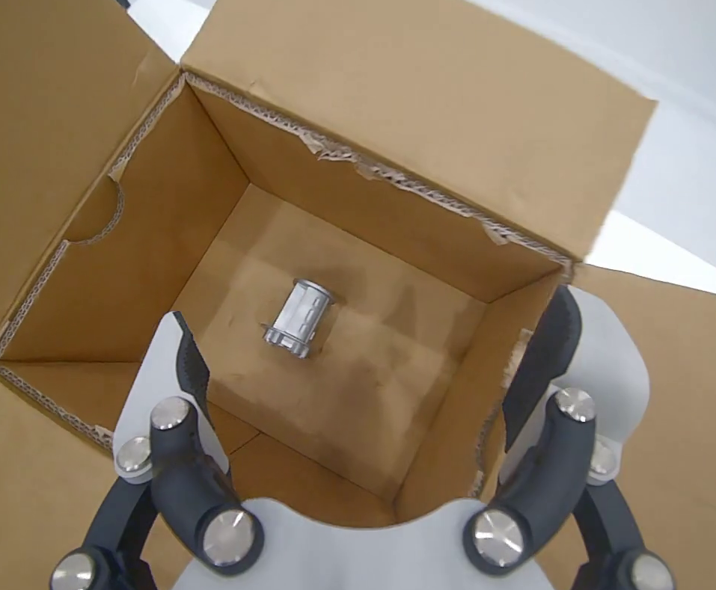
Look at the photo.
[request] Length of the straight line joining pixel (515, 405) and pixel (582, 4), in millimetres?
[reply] ~1673 mm
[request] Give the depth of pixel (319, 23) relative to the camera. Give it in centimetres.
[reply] ~22.8 cm
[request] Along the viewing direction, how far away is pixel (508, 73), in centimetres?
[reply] ~21.7 cm
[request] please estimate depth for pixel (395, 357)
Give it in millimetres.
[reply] ~360 mm
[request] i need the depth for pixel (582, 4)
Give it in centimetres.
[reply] ~112.6 cm
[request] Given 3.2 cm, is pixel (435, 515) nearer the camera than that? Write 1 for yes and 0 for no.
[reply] 0
